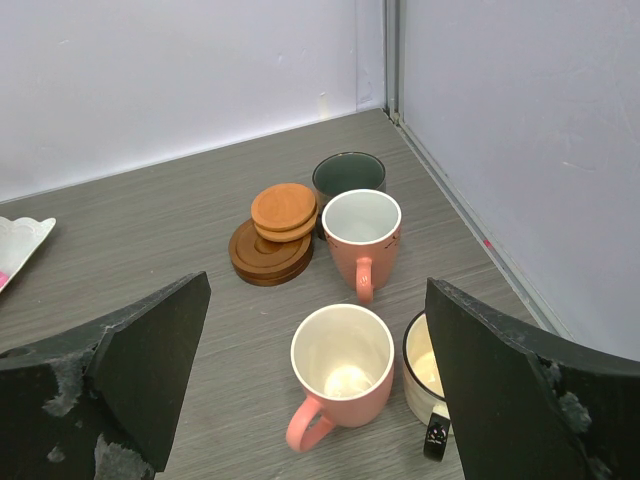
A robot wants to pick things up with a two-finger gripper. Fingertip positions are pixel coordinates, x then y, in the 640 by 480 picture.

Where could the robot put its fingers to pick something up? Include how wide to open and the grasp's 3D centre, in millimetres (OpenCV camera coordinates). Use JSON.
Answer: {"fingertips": [[289, 379], [400, 382]], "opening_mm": 90, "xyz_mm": [18, 114, 316]}

